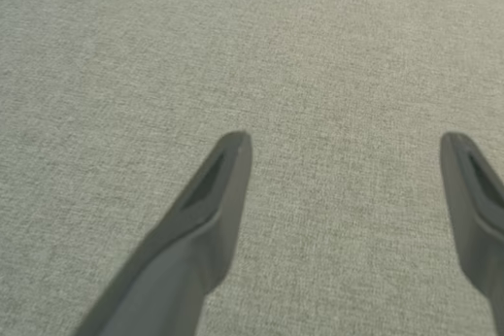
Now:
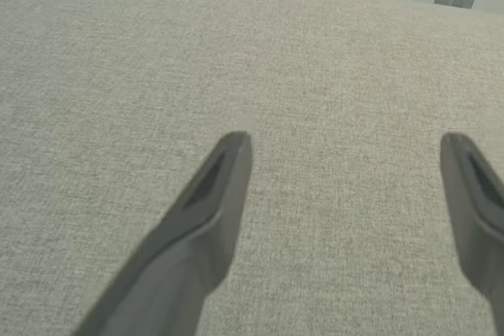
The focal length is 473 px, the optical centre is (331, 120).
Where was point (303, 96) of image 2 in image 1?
[366, 53]
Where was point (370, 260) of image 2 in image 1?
[428, 209]
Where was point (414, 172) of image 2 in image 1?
[473, 132]
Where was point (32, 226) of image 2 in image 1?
[115, 149]
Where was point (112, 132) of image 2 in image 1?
[186, 72]
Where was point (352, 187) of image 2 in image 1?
[413, 141]
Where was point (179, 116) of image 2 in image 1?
[248, 62]
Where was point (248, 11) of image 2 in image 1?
out of view
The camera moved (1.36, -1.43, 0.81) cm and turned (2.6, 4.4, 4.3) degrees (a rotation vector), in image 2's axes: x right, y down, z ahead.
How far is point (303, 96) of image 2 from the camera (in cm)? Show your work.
In image 1: (366, 53)
Lens distortion: small
Corrected for the turn = (366, 53) rotated by (-2.6, -4.4, -4.3) degrees = (325, 74)
Shift in x = 325 - 303 = 22 px
Pixels from centre = 325 - 331 = -6 px
Depth = (focal length * move right - pixels from centre * move ahead) / shift = (473 * 1.36 - (-6) * 0.81) / 22 = (643.28 - (-4.86)) / 22 = 648.14 / 22 = 29.5 cm
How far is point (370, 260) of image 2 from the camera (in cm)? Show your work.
In image 1: (428, 209)
Lens distortion: small
Corrected for the turn = (428, 209) rotated by (-2.6, -4.4, -4.3) degrees = (399, 224)
Shift in y = 224 - 260 = -36 px
Pixels from centre = 224 - 120 = 104 px
Depth = (focal length * move down - pixels from centre * move ahead) / shift = (473 * (-1.43) - 104 * 0.81) / (-36) = (-676.39 - 84.24) / (-36) = -760.63 / (-36) = 21.1 cm
